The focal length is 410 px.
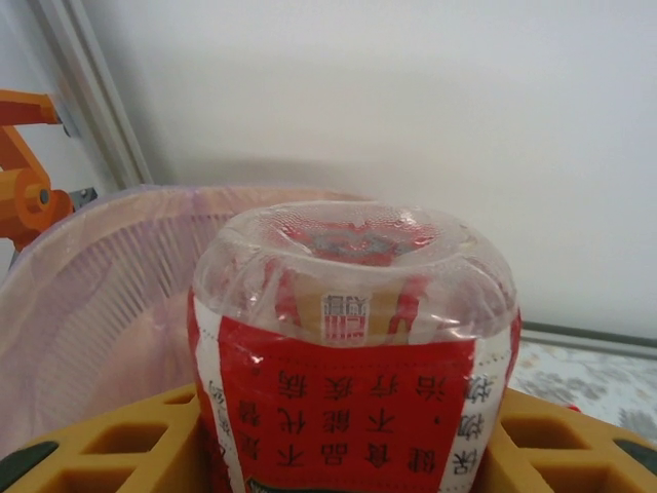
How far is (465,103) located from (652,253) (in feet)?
0.954

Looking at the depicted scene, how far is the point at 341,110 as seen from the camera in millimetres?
391

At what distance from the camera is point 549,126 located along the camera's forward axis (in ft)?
1.195

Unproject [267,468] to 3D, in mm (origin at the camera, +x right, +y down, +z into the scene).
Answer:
(-9, 34, 62)

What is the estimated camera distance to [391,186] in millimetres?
446

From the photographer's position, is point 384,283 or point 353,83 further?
point 353,83

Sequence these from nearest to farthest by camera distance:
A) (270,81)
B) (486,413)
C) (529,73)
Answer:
(486,413), (529,73), (270,81)

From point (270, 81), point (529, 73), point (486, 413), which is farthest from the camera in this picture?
point (270, 81)

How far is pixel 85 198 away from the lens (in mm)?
389

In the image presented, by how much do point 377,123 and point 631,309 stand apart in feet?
1.393

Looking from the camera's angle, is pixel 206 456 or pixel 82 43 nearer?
pixel 206 456

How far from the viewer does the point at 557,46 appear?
1.034 feet

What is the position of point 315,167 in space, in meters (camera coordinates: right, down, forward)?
(-0.009, -0.087, 0.447)

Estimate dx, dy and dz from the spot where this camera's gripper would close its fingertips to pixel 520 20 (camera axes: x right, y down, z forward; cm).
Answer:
(14.9, -20.9, 21.3)

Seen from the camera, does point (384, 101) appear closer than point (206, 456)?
No

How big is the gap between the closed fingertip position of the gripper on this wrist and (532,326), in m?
0.568

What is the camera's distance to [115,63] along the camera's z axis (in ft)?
1.267

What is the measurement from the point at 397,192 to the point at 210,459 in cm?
40.7

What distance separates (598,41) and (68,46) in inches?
16.40

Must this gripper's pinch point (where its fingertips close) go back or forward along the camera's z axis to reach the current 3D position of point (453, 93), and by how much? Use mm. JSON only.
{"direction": "forward", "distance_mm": 265}

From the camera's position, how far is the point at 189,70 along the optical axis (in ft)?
1.271

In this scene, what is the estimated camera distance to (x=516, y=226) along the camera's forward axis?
0.456 metres

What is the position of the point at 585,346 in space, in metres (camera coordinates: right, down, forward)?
(0.349, 0.133, 0.534)

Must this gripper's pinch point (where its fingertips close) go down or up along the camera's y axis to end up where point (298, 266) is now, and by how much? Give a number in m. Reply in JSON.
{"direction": "up", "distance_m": 0.032}

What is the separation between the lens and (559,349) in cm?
52.1

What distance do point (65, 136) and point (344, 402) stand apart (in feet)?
1.296

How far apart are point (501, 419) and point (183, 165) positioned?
473 millimetres
